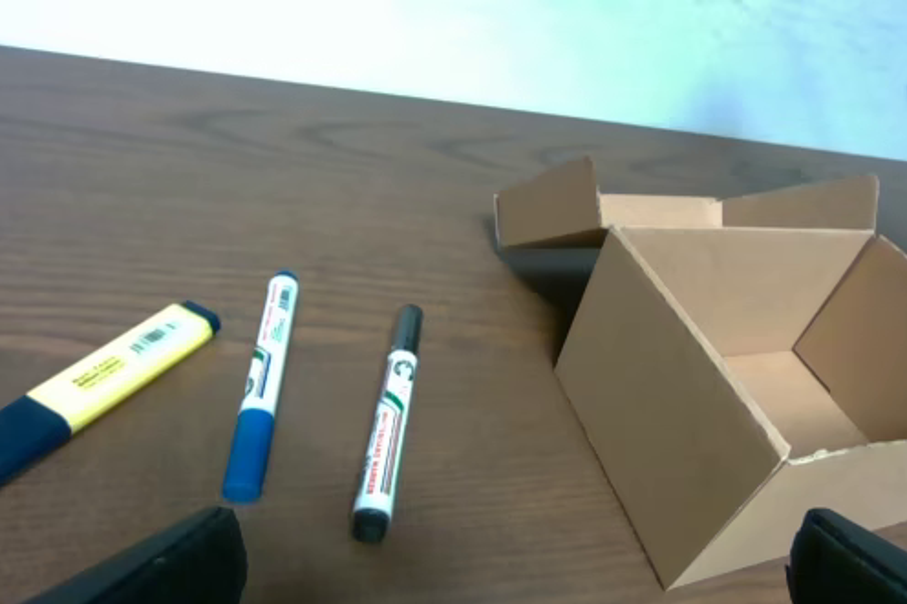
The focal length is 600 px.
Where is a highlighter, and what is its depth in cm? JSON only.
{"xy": [19, 436], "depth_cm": 22.6}
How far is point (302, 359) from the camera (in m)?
0.31
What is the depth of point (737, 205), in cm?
42.9
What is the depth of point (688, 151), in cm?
65.5
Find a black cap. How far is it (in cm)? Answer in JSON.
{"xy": [408, 326], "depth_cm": 32.3}
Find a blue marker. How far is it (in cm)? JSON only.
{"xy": [262, 387], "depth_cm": 27.0}
